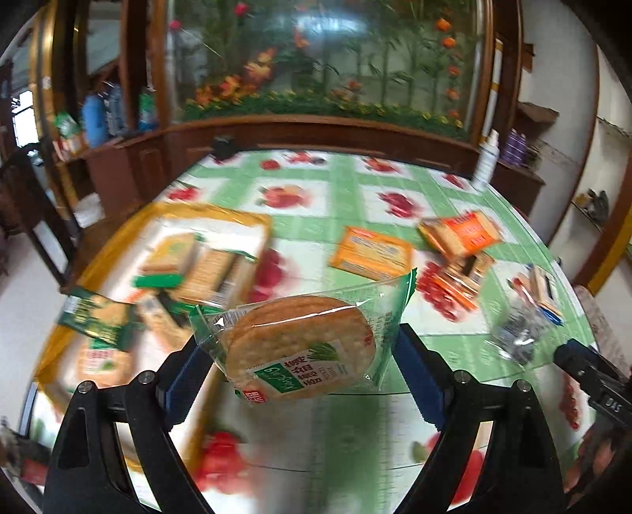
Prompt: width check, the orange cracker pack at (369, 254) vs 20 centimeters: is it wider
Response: No

